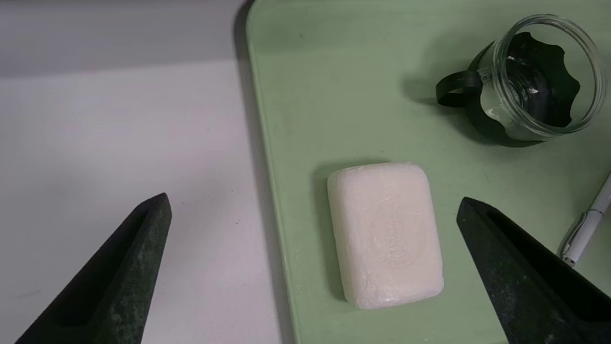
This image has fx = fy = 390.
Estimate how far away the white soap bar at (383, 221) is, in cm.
23.2
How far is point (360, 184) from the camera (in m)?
0.231
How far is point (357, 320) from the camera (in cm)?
25.0
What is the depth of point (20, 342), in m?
0.070
